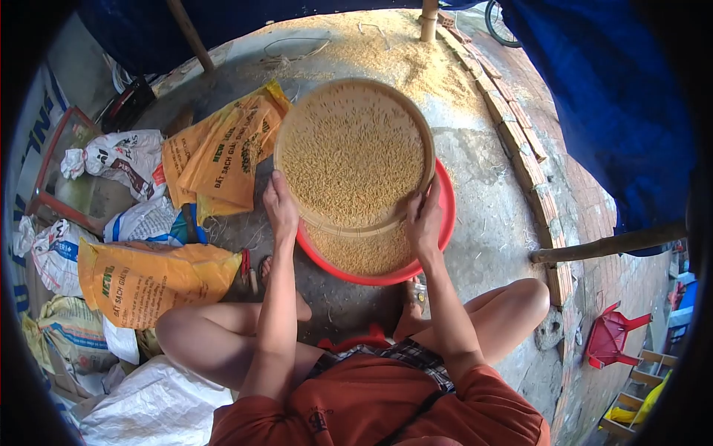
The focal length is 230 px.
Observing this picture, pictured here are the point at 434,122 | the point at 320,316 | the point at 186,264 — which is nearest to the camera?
the point at 186,264

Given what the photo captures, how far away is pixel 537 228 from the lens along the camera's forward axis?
0.730 meters

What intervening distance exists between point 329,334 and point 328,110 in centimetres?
60.7

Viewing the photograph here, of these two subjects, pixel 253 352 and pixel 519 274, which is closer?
pixel 253 352

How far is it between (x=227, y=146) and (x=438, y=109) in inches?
34.69

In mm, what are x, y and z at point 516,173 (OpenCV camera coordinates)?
(713, -214, 802)

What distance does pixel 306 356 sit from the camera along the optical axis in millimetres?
395

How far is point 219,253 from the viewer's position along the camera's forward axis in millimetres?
617

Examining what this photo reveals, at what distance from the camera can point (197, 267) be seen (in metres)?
0.514

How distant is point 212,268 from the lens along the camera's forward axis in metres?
0.555

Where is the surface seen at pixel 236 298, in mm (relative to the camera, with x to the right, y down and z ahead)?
(-390, 252, 653)

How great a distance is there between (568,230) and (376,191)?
3.532 ft

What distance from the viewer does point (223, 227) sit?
70.1cm

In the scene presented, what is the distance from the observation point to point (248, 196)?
680mm

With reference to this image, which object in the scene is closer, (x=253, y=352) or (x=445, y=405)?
(x=445, y=405)

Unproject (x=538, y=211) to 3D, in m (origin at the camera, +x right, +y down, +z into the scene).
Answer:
(0.765, -0.043, 0.721)

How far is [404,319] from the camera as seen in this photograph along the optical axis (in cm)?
58.4

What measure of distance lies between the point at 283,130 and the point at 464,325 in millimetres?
452

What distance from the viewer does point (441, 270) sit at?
1.186 ft

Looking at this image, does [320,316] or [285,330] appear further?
[320,316]

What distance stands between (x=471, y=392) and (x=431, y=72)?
3.910ft

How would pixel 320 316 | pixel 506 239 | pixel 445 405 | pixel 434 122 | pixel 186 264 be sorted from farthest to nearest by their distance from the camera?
pixel 434 122
pixel 506 239
pixel 320 316
pixel 186 264
pixel 445 405

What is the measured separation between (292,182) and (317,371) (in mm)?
358
